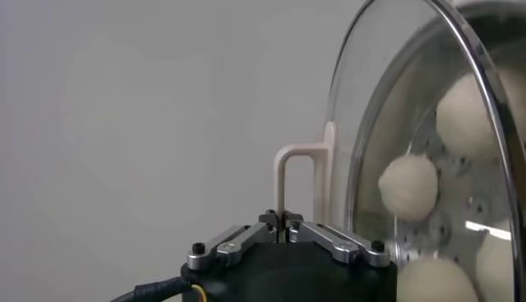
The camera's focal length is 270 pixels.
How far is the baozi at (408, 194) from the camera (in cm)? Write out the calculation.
True size ~ 7.6 cm
Edge pixels: (408, 155), (408, 221)
Size in pixels = 221 - 155 = 66 px
Depth = focal length * true size / size in pixels = 270 * 7.6 / 66 = 31.1 cm
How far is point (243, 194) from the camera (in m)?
0.58
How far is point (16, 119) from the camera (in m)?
0.52
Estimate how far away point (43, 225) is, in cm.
56.0
